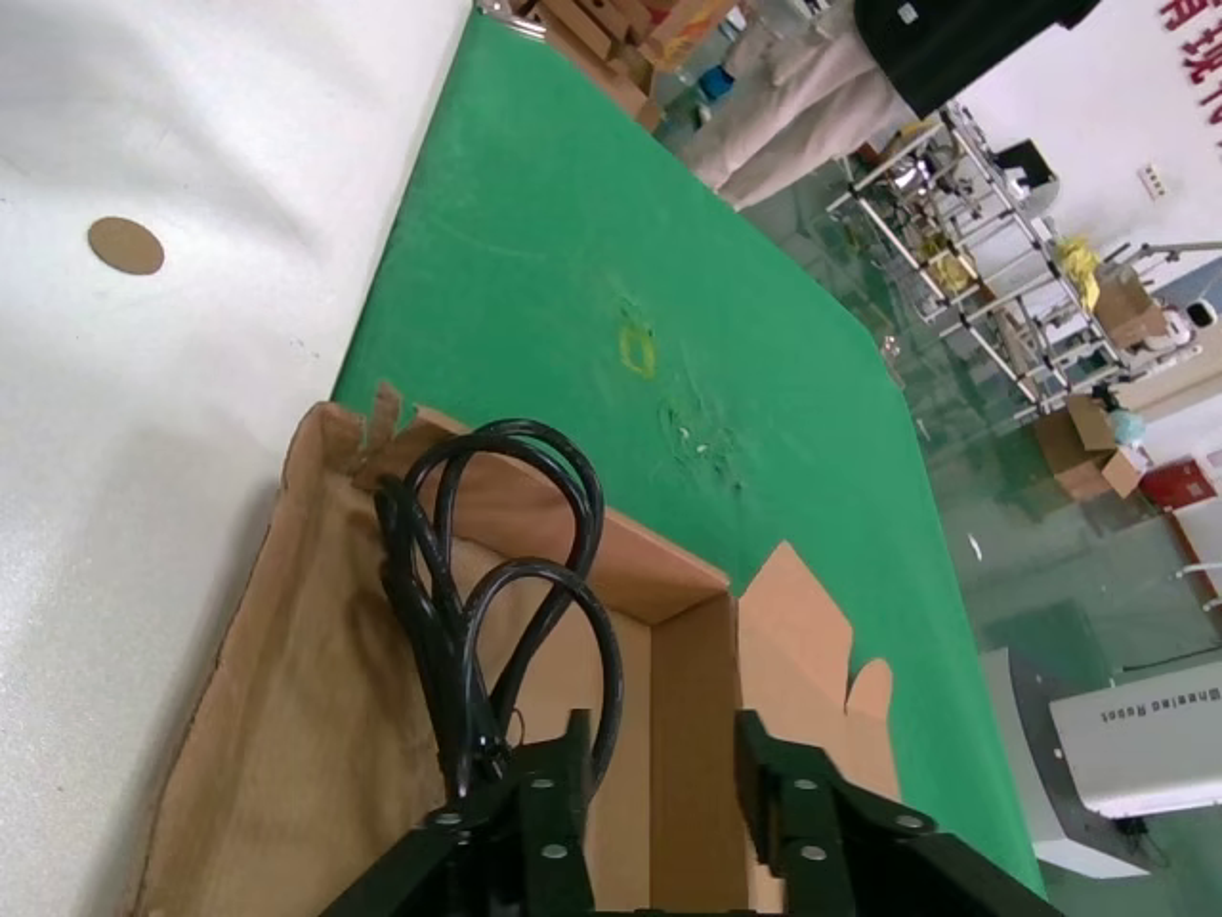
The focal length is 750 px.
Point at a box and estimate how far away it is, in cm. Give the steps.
Position in the image: (1075, 438)
Edge pixels: (1059, 411), (1109, 490)
Span in the image = √((1109 - 1059)² + (490 - 411)²) = 93 px
True span ≈ 60.3 cm
Distance = focal length · true span / span in the image = 750 · 60.3 / 93 = 486.3 cm
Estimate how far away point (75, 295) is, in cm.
26.5
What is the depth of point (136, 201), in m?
0.298
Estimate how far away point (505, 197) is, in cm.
47.6
